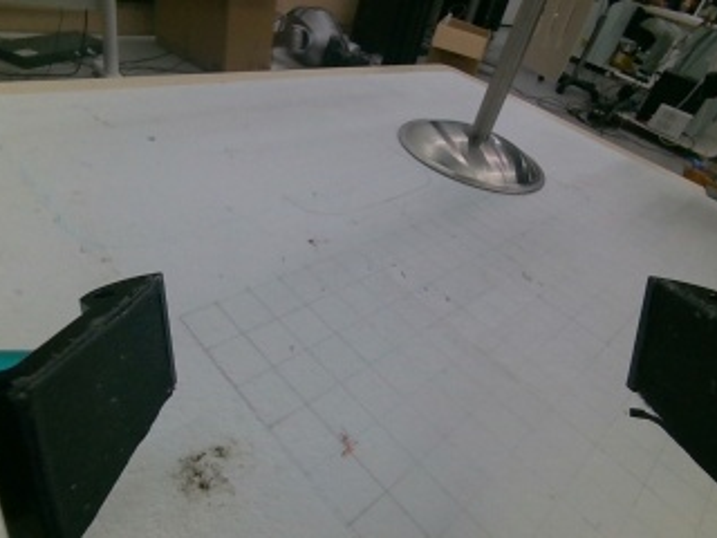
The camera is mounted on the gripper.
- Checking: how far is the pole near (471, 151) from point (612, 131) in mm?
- 3631 millimeters
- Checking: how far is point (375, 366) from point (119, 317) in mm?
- 170 millimeters
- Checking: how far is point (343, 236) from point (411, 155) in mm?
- 165 millimeters
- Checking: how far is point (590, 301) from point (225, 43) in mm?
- 2107 millimeters
